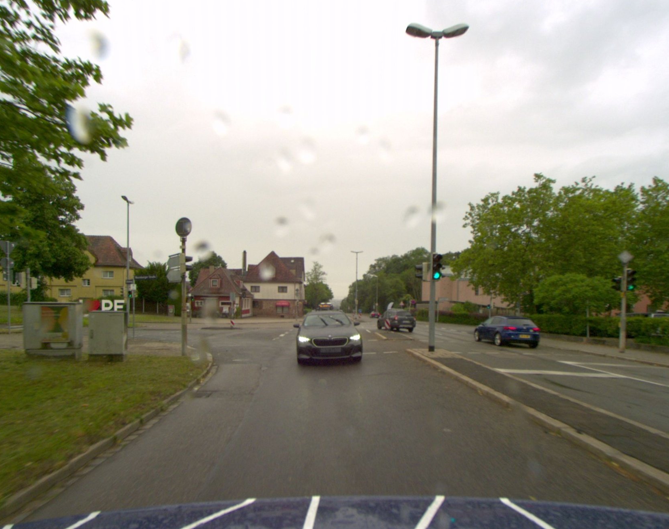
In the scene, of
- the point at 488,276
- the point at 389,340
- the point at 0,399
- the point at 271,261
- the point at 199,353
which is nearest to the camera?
the point at 0,399

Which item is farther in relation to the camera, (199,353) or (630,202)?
(630,202)

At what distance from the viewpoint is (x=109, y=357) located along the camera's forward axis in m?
8.49

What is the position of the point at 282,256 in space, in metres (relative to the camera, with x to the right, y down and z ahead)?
(-10.61, -1.27, 73.20)

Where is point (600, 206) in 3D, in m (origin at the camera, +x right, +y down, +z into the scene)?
(17.89, -3.75, 26.58)

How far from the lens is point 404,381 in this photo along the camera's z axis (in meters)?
8.07

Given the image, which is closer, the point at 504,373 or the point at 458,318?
the point at 504,373

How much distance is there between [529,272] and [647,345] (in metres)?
10.1

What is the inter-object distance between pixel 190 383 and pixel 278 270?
5606 cm

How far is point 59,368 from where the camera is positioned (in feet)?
26.7

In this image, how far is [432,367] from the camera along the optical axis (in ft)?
31.8

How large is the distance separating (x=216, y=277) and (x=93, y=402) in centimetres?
4888

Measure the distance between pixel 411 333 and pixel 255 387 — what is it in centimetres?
1946

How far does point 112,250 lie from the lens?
5302 centimetres

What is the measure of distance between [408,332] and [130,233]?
23.1m

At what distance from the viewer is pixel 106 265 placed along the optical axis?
2002 inches

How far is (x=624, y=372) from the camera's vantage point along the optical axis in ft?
36.5

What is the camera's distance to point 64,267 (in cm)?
3952

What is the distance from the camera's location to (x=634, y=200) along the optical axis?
97.8 feet

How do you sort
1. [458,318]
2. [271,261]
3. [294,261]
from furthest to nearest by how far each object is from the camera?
[294,261] > [271,261] > [458,318]

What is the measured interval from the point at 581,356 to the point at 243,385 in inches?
579

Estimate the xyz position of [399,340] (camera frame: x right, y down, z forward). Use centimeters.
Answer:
(310, 376, 1770)

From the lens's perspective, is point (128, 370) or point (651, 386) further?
point (651, 386)
